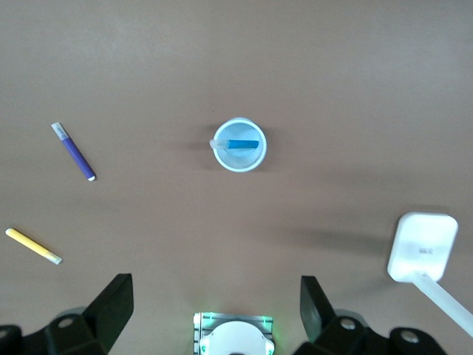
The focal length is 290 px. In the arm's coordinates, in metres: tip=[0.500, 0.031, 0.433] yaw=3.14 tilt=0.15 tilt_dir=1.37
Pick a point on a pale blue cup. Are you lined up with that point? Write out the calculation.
Pale blue cup: at (241, 164)
Spot straight below the gripper: (236, 154)
Offset right in the picture ≈ 0.010 m
Offset up in the picture ≈ -0.012 m
Picture right, in the arm's axes = (cos(yaw), sin(yaw)) = (cos(3.14), sin(3.14)) = (-1.000, 0.002)
Picture up, in the arm's axes = (-sin(yaw), cos(yaw)) = (-0.002, -1.000)
Move = offset right * picture right + offset up * picture up = 0.010 * (-1.000, 0.002) + (-0.012) * (-0.002, -1.000) = (-0.010, 0.012) m
Goal = tip + move = (0.500, 0.031) + (-0.010, 0.012) = (0.490, 0.043) m
Length of the move = sqrt((-0.010)^2 + 0.012^2) = 0.016 m
Lined up (within 0.02 m)? 0.016 < 0.02, so yes
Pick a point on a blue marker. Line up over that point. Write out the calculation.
Blue marker: at (242, 143)
Spot straight below the gripper: (236, 154)
Offset right in the picture ≈ 0.013 m
Offset up in the picture ≈ 0.024 m
Picture right, in the arm's axes = (cos(yaw), sin(yaw)) = (cos(3.14), sin(3.14)) = (-1.000, 0.002)
Picture up, in the arm's axes = (-sin(yaw), cos(yaw)) = (-0.002, -1.000)
Move = offset right * picture right + offset up * picture up = 0.013 * (-1.000, 0.002) + 0.024 * (-0.002, -1.000) = (-0.013, -0.024) m
Goal = tip + move = (0.500, 0.031) + (-0.013, -0.024) = (0.487, 0.007) m
Length of the move = sqrt((-0.013)^2 + (-0.024)^2) = 0.027 m
Lined up before moving (within 0.02 m)? 0.027 >= 0.02, so no
